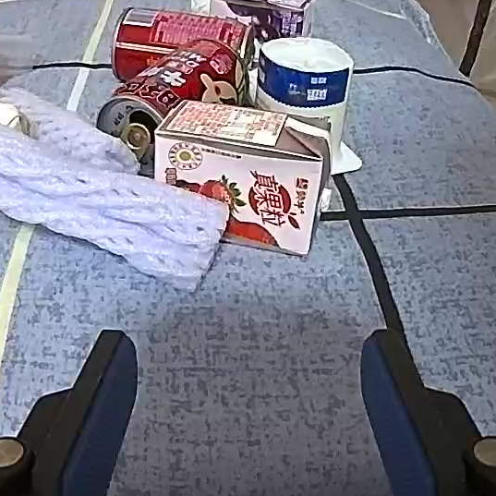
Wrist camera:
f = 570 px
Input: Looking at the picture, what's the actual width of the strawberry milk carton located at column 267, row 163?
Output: 72 millimetres or so.
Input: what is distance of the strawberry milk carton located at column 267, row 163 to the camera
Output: Roughly 230 millimetres.
